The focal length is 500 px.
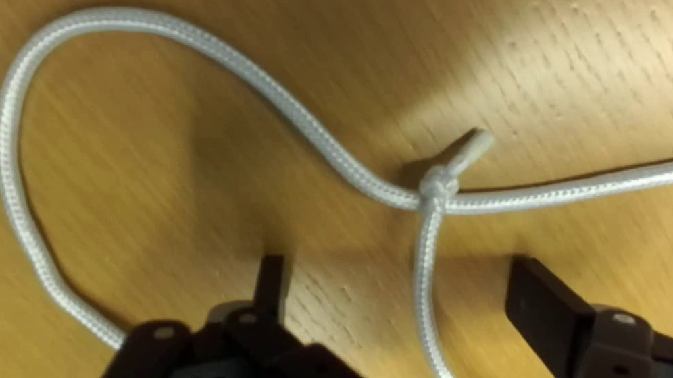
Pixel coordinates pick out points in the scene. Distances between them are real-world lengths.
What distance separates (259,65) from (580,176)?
101mm

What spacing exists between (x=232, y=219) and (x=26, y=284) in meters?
0.078

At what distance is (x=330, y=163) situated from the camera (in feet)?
0.500

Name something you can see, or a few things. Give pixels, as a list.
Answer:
- string (284, 102)

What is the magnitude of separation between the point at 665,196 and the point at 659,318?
0.041 meters

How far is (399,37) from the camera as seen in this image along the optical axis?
145 millimetres

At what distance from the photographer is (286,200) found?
0.514ft

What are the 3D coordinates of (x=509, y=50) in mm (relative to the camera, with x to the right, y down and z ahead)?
(49, -39, 145)

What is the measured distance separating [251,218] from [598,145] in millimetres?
107

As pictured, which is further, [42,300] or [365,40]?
[42,300]

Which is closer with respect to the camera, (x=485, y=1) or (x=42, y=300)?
(x=485, y=1)

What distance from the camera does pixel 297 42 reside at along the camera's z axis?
0.476 ft

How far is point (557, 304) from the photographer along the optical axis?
0.136m

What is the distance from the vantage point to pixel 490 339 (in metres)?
0.168

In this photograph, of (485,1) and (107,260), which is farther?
(107,260)

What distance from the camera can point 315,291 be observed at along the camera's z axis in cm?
16.4

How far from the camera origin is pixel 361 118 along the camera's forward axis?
0.150 m

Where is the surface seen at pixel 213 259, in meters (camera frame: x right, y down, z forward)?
(-0.041, 0.024, 0.162)
